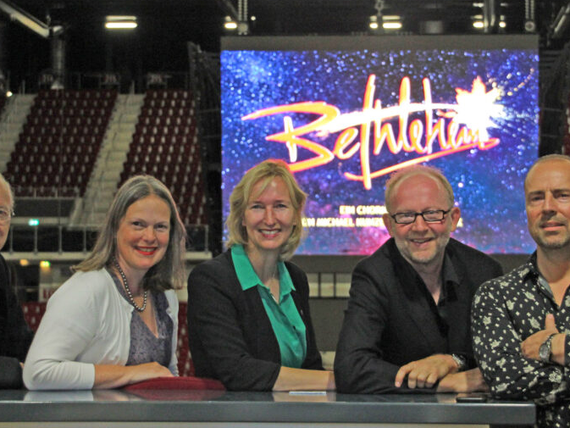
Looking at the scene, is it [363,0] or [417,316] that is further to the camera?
[363,0]

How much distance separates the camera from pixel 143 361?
2621mm

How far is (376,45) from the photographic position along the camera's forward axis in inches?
293

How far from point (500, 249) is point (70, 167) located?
10.2m

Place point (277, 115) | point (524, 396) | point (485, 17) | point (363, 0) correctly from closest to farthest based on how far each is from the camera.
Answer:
point (524, 396)
point (277, 115)
point (485, 17)
point (363, 0)

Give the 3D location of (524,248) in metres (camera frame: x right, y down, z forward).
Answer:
(1.90, 0.28, 7.39)

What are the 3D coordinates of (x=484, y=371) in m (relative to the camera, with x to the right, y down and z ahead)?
(0.47, 0.37, 2.19)

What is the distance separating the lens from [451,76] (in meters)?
7.45

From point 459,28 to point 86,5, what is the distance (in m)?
7.40

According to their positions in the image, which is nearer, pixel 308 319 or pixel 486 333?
pixel 486 333

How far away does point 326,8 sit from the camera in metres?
18.0

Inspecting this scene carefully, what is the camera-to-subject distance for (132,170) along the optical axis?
15754 mm

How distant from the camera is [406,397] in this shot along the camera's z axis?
216 cm

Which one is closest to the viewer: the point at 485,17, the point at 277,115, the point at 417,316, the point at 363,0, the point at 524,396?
the point at 524,396

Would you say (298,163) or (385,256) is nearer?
(385,256)

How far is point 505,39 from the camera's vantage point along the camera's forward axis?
24.1 feet

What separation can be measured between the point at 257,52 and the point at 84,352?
16.8 feet

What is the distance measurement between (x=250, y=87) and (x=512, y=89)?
81.9 inches

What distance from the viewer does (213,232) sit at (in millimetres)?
7169

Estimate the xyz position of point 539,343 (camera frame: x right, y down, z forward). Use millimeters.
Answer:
(591, 300, 2157)

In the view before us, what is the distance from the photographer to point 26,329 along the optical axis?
9.87 ft

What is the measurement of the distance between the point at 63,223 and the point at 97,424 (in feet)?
36.5

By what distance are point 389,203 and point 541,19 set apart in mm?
17367
